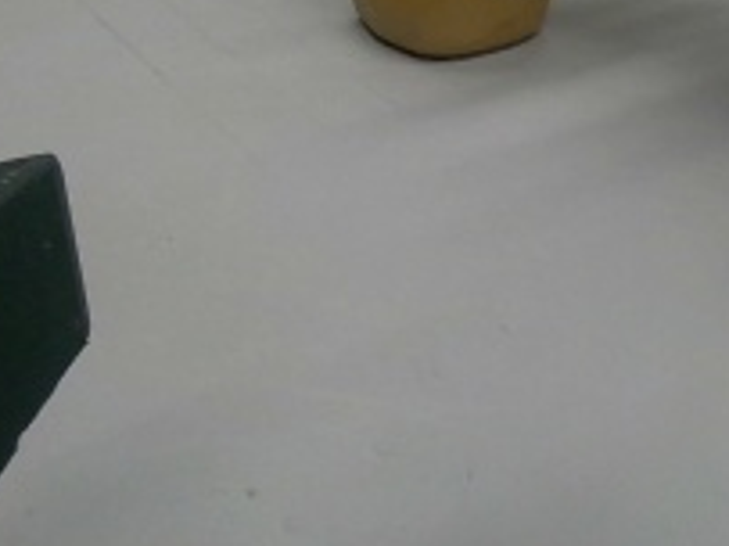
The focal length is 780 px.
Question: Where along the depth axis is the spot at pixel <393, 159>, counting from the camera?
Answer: Somewhere near 0.249 m.

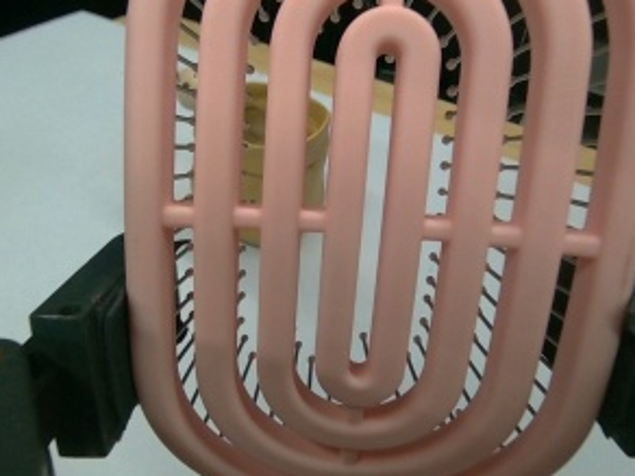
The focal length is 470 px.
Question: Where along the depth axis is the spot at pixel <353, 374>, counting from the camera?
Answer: Somewhere near 0.072 m.

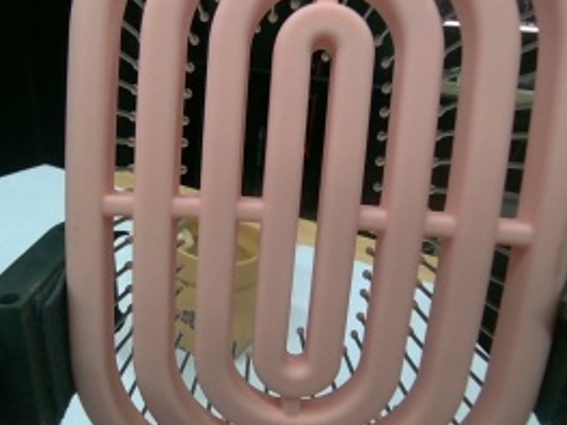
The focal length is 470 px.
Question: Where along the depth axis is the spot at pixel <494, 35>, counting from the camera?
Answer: Somewhere near 0.068 m.

